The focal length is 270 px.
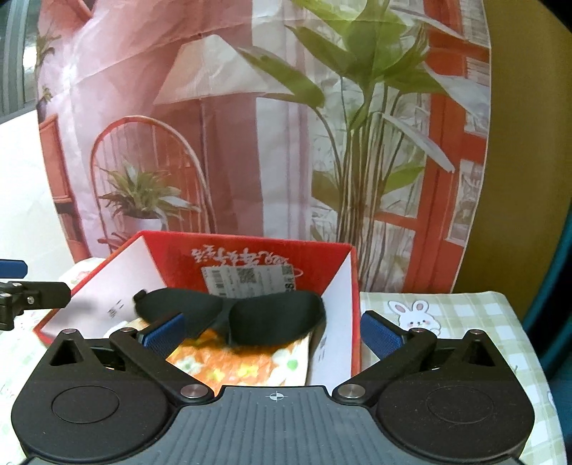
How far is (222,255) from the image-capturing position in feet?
1.135

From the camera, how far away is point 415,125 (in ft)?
1.086

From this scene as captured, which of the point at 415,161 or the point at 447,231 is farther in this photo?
the point at 447,231

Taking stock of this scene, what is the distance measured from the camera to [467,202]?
355 mm

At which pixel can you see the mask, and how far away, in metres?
[232, 314], 0.293 metres

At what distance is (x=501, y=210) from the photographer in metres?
0.345

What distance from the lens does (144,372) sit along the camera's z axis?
6.2 cm

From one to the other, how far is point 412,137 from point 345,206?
16.5 centimetres

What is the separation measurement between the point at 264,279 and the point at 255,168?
0.214m

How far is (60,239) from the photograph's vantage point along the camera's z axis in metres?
0.832

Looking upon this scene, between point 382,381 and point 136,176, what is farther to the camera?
point 136,176

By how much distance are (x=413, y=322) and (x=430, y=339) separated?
0.327 m

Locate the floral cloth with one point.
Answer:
(232, 361)

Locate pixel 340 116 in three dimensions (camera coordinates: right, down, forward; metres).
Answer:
(0.101, -0.207, 0.366)

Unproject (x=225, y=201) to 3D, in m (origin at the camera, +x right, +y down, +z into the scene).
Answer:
(-0.097, -0.095, 0.513)

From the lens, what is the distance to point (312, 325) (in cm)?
26.1

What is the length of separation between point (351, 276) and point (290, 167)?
24.8 centimetres

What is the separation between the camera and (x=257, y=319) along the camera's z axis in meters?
0.280

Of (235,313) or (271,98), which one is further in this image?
(271,98)
